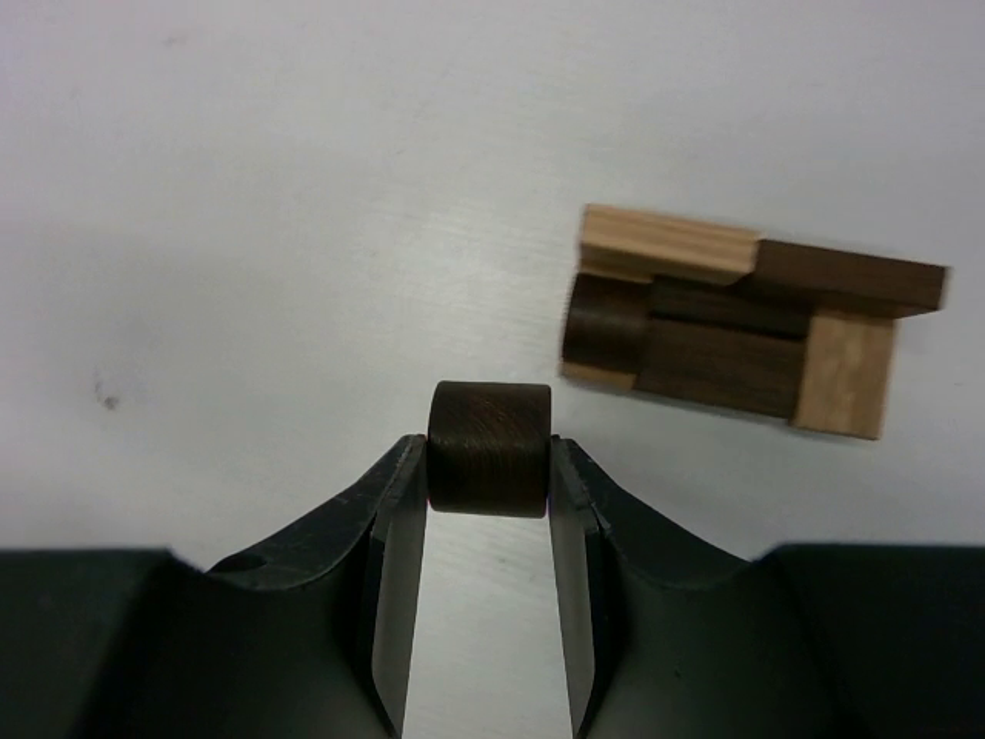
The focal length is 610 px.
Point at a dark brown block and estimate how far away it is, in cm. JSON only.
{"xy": [741, 370], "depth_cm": 22.8}
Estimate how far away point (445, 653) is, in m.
0.274
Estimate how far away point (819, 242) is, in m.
0.252
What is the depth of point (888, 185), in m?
0.248
